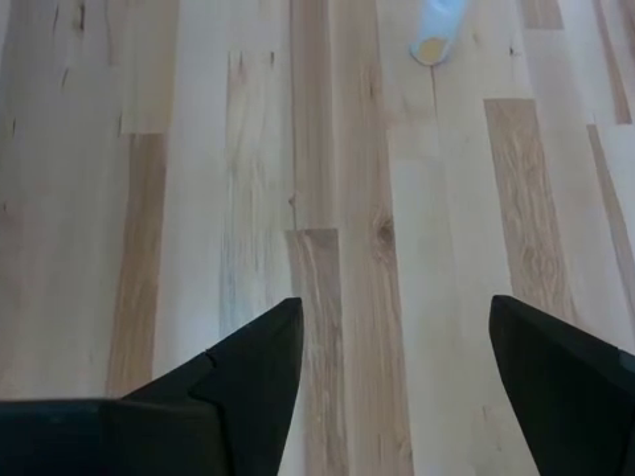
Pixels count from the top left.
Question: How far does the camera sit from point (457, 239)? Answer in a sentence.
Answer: It's roughly 324 mm from the lens.

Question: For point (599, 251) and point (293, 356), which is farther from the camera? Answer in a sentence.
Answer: Point (599, 251) sits farther back.

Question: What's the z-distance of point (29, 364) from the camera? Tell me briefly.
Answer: 305 mm from the camera.

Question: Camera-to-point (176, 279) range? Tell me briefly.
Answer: Looks like 320 mm.

